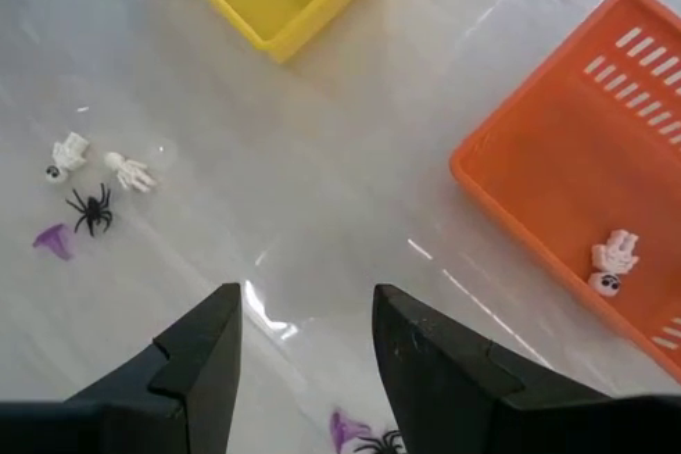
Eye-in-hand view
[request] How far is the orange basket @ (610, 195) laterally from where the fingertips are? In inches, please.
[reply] 6.7 inches right.
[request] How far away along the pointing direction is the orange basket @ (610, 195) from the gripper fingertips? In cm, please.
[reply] Something like 14.1 centimetres.
